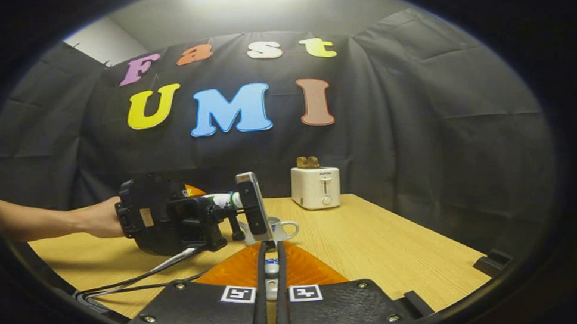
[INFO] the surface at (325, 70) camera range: 76.8 cm.
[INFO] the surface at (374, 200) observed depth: 72.2 cm.
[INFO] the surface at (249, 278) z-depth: 7.6 cm.
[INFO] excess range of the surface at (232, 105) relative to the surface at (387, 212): 23.8 cm.
